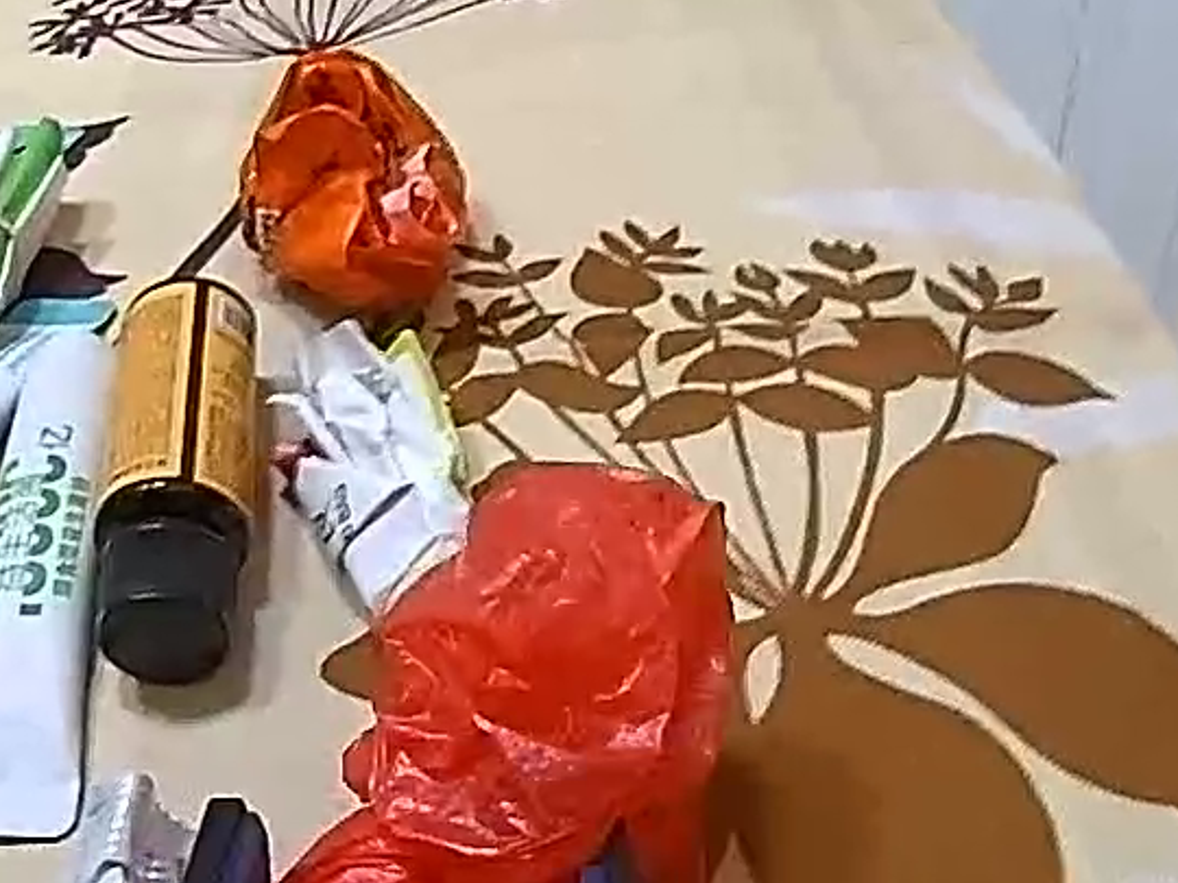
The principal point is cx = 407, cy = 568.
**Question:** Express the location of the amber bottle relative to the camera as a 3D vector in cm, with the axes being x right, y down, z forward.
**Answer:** [-3.5, -0.8, 19.5]

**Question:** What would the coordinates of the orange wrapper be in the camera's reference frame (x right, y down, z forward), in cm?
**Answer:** [-1.1, -6.1, 24.1]

